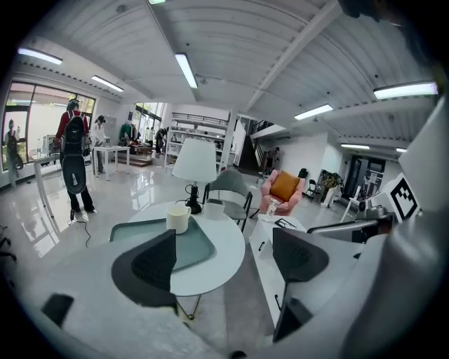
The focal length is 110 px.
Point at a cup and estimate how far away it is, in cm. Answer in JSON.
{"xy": [177, 219], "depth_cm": 33.7}
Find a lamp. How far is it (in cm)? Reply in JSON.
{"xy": [194, 162], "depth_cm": 41.4}
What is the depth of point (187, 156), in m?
0.414
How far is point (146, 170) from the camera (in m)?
2.974
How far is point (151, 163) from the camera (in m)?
3.580
